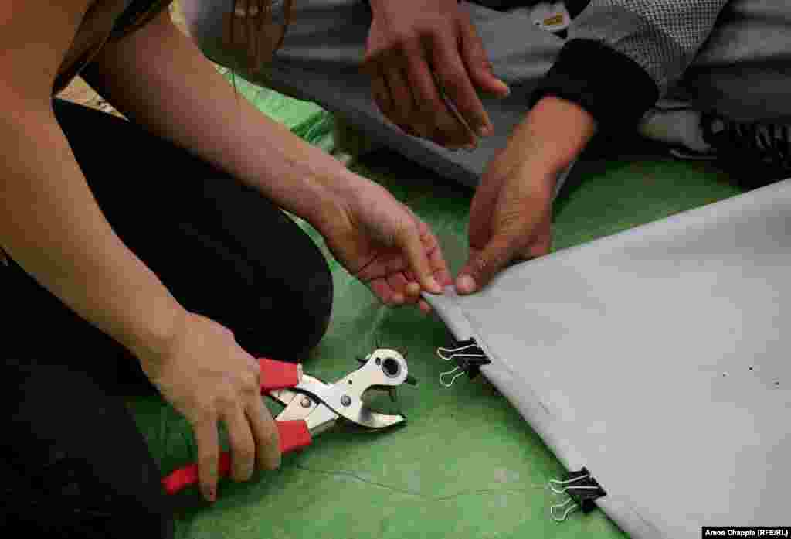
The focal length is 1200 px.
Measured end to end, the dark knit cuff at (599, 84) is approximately 10.4 centimeters.
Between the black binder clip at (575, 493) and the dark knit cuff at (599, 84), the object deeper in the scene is the dark knit cuff.
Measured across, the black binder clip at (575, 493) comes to 3.3 centimeters.
